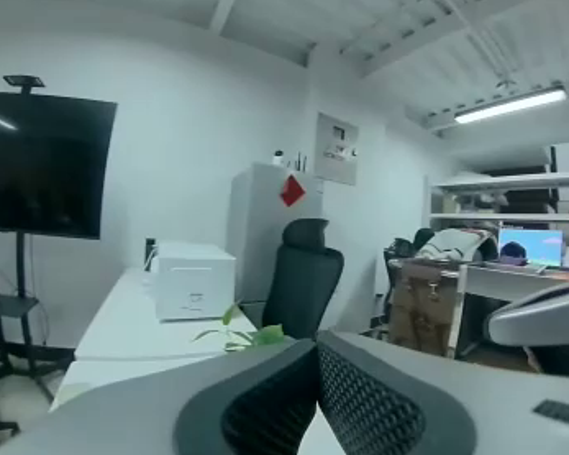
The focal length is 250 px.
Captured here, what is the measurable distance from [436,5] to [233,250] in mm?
2362

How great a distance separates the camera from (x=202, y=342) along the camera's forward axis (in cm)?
78.5

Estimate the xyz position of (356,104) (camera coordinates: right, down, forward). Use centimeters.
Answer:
(68.7, -120.3, 216.8)

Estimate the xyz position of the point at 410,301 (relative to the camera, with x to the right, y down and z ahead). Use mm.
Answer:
(451, 274, 808)

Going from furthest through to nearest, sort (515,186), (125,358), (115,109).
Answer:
(515,186), (115,109), (125,358)

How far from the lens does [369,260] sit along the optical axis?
234.2cm

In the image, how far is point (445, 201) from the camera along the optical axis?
2.763 m

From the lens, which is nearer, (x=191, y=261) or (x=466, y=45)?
(x=191, y=261)

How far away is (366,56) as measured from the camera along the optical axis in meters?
2.068

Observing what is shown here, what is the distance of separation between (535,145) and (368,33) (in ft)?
8.902

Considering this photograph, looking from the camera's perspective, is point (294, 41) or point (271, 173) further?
point (294, 41)

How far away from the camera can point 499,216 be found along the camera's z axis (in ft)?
7.003

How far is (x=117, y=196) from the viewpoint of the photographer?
156.2 centimetres

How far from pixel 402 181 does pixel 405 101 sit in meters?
1.103

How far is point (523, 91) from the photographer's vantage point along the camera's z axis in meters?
1.790

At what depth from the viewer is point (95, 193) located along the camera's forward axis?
108.1cm

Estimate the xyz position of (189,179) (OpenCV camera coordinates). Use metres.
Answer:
(-0.706, -0.345, 1.766)

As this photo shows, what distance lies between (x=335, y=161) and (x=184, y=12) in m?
1.844

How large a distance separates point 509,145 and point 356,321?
304.2 cm

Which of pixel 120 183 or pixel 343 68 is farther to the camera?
pixel 343 68

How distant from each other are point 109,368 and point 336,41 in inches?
105.41

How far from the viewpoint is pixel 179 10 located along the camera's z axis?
1562mm

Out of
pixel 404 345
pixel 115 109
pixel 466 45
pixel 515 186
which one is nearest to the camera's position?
pixel 404 345
